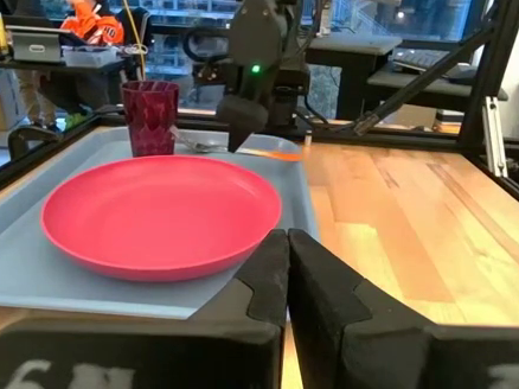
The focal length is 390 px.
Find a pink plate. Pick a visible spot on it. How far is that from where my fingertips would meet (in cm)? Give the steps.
Where the fingertips would meet: at (284, 246), depth ≈ 11.0 cm
Pink plate: at (157, 217), depth ≈ 46.3 cm
Forward = object depth - fingertip depth = 46.3 - 11.0 = 35.3 cm
Right of the fingertips ≈ -12.1 cm
Down from the fingertips ≈ 2.7 cm
Distance = sqrt(forward^2 + right^2 + down^2) = sqrt(35.3^2 + (-12.1)^2 + 2.7^2) = 37.4 cm
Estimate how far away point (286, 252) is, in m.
0.09
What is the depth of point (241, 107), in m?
0.48
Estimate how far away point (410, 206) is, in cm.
53.9
